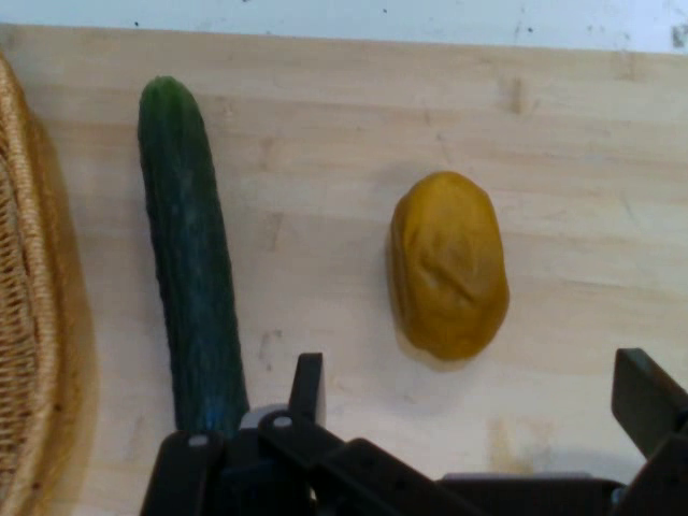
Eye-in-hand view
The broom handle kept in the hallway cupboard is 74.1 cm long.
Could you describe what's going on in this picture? A dark-green cucumber and a wrinkled, yellowish-brown rounded object lie apart on a pale wooden surface. Part of a woven basket shows at the left edge, and the black fingers of a gripper reach in from the bottom.
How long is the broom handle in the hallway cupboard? 74.1 cm
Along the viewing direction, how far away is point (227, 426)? The depth is 324 millimeters.
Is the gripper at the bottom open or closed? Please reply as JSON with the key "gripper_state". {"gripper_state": "open"}
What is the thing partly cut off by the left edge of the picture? A woven wicker basket
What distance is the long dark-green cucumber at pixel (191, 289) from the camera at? It's 350 millimeters away.
